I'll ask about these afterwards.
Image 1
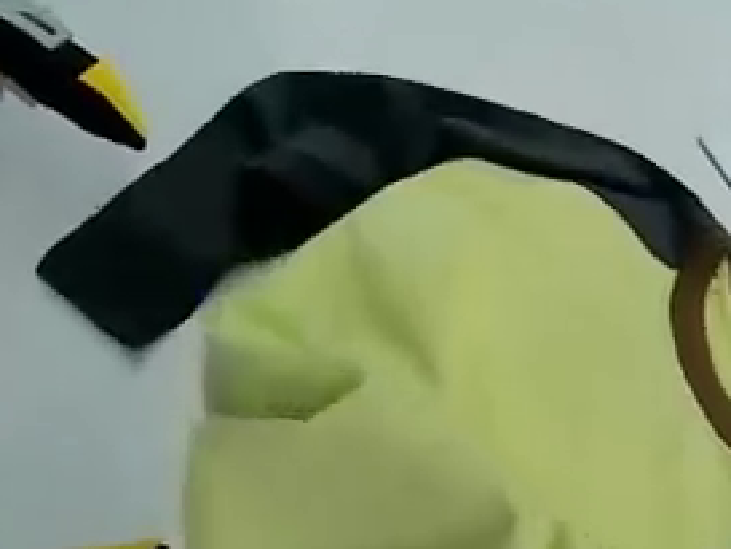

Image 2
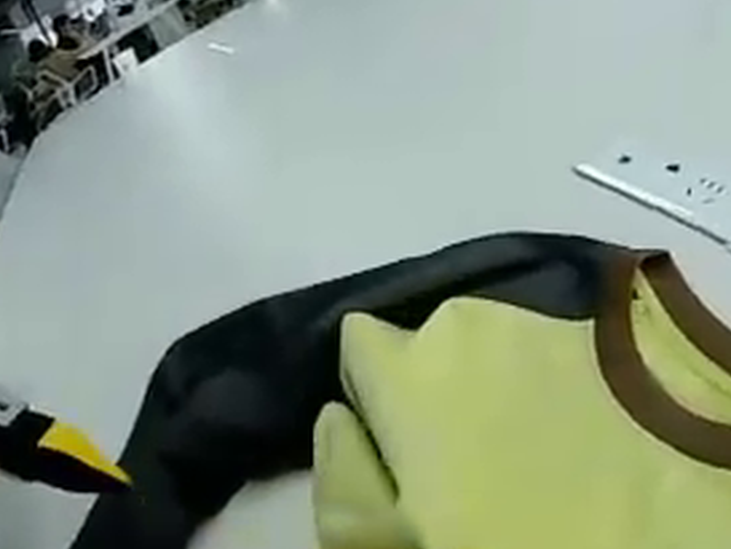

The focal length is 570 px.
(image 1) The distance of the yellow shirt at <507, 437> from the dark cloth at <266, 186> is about 0.15m.
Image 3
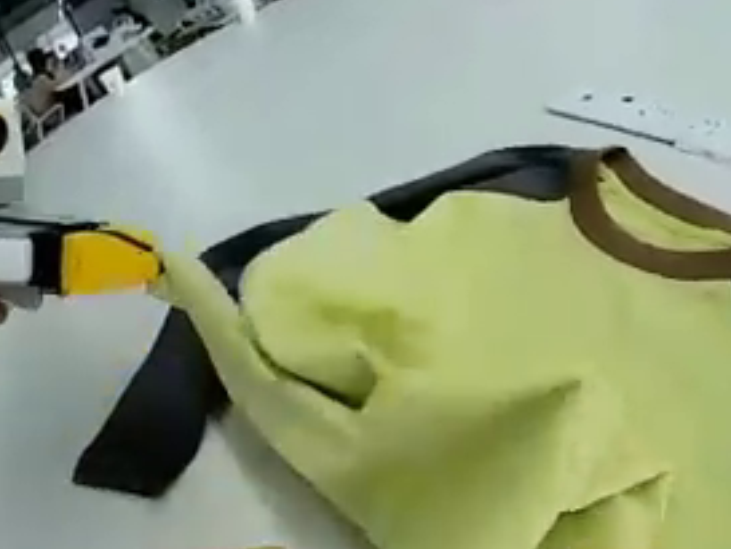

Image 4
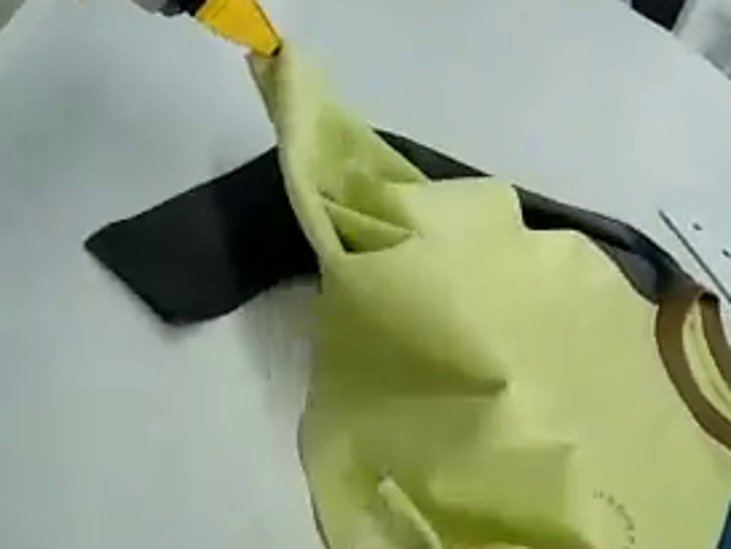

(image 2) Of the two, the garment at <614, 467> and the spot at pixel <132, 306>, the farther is the spot at pixel <132, 306>.
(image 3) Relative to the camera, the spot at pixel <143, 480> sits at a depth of 0.26m.
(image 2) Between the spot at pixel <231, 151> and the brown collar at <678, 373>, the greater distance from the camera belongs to the spot at pixel <231, 151>.
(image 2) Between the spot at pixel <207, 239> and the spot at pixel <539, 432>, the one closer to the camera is the spot at pixel <539, 432>.
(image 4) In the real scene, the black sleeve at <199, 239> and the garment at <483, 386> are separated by 0.17m, point to point.
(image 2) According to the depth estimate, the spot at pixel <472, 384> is 0.25m from the camera.
